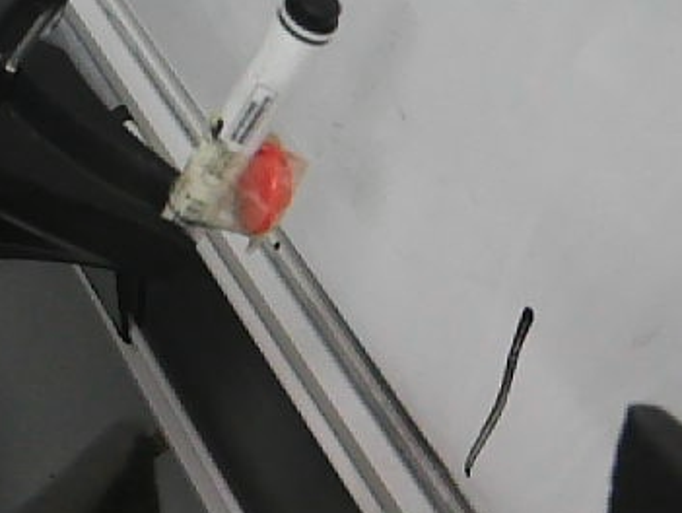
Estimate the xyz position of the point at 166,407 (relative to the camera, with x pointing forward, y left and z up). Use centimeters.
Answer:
(80.7, 14.5, -12.5)

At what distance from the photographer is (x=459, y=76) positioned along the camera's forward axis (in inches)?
10.63

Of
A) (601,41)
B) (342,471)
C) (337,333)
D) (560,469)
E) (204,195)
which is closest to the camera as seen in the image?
(601,41)

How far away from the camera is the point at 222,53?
413 mm

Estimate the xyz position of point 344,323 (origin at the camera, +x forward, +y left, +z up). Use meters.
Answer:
(0.409, -0.002, -0.029)

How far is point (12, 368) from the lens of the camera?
1.312 meters

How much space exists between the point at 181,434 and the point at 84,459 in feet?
2.341

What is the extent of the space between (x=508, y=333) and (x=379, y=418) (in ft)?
0.495

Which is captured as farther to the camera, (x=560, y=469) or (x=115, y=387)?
(x=115, y=387)

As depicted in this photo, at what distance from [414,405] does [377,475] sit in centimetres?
6.5

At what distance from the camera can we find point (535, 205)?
0.860ft

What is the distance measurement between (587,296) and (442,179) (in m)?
0.064

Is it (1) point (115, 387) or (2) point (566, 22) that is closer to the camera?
(2) point (566, 22)

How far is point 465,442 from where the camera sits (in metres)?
0.355

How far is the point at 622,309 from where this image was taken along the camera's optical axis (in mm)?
247

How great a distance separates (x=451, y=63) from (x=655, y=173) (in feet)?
0.251

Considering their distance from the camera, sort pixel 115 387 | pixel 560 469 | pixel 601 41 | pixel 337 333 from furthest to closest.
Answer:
1. pixel 115 387
2. pixel 337 333
3. pixel 560 469
4. pixel 601 41

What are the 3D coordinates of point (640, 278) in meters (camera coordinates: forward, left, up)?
(0.237, -0.075, -0.006)

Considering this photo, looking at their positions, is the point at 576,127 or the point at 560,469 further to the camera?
the point at 560,469

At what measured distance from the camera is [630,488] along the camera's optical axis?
106 mm

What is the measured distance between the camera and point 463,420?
1.148 ft

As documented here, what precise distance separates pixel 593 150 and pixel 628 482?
14.1cm

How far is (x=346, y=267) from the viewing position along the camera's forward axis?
0.386 m
